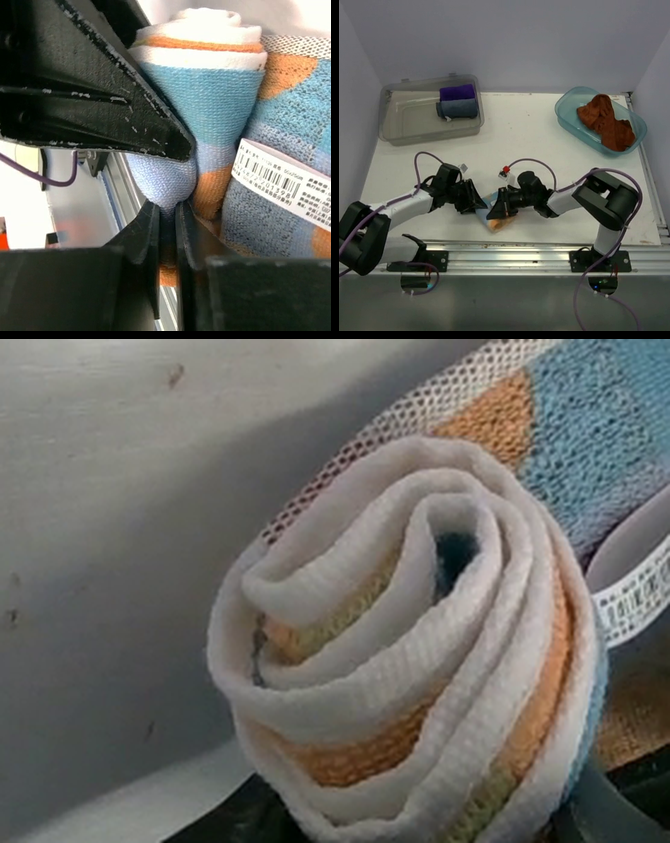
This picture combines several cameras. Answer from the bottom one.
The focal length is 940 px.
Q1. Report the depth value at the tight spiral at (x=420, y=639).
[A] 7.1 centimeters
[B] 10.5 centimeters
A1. B

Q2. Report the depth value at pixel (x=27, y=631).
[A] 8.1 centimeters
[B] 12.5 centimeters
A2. B

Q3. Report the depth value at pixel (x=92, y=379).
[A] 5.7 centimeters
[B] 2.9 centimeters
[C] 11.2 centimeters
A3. C

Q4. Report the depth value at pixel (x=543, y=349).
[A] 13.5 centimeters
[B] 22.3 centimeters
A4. A

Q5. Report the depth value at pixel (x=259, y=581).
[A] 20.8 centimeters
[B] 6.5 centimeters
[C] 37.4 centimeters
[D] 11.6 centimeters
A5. D

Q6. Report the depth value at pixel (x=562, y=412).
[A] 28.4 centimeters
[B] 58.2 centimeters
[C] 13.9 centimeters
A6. C

